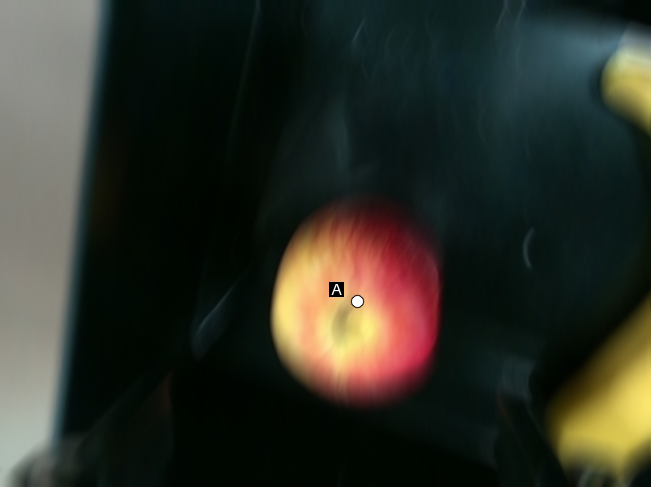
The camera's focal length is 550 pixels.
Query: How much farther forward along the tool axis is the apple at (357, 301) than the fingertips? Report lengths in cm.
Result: approximately 4.3 centimetres
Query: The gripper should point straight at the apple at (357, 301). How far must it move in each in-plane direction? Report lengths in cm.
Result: 0.6 centimetres right and 2.4 centimetres up
